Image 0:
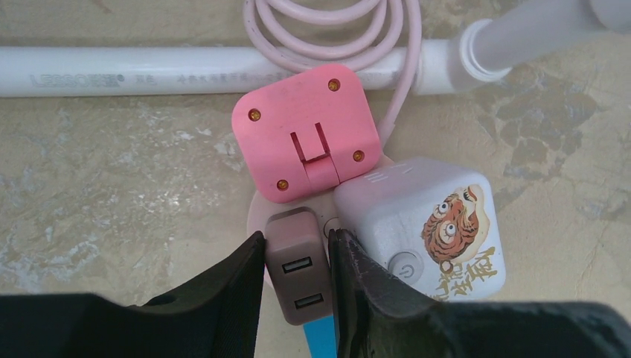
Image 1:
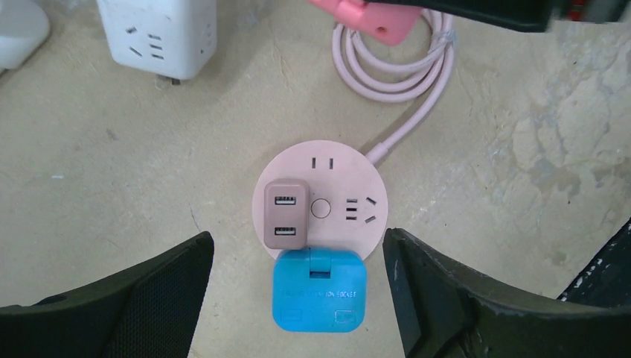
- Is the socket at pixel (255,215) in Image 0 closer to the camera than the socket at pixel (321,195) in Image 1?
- Yes
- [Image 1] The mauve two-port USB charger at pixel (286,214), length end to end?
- 4.1 centimetres
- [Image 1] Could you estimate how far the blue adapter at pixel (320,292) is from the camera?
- 21.8 centimetres
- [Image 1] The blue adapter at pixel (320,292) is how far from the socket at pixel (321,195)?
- 6.7 centimetres
